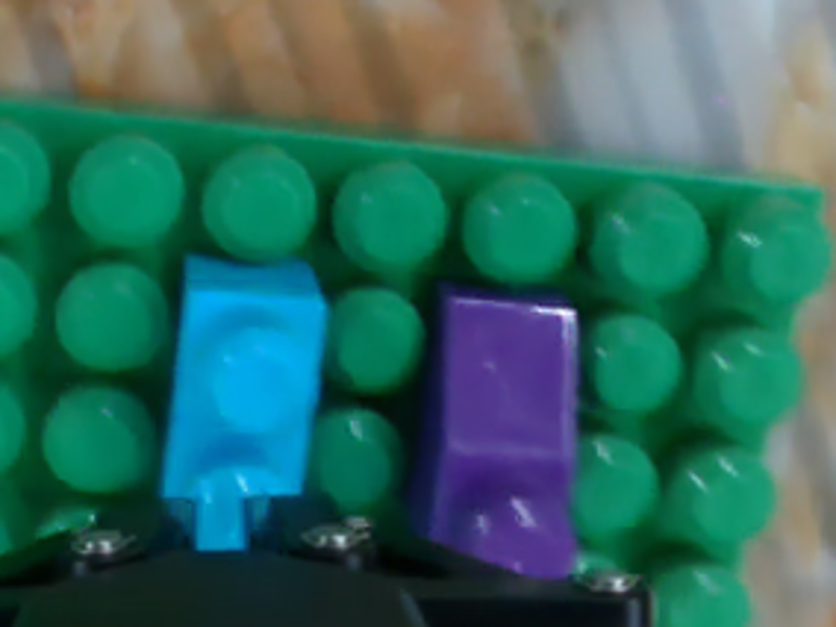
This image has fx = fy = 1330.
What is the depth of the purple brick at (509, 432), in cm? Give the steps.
True span ≈ 3.6 cm
Edge pixels: (422, 432), (575, 432)
Span in pixels = 575 − 422 = 153 px
Distance from the camera = focal length × true span ÷ span in pixels = 1330 × 3.6 ÷ 153 = 31.3 cm
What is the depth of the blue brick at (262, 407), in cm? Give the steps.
True span ≈ 3.1 cm
Edge pixels: (174, 397), (312, 413)
Span in pixels = √((312 − 174)² + (413 − 397)²) = 139 px
Distance from the camera = focal length × true span ÷ span in pixels = 1330 × 3.1 ÷ 139 = 29.7 cm
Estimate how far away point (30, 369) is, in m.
0.331
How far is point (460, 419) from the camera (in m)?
0.312
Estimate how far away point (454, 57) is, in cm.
35.3
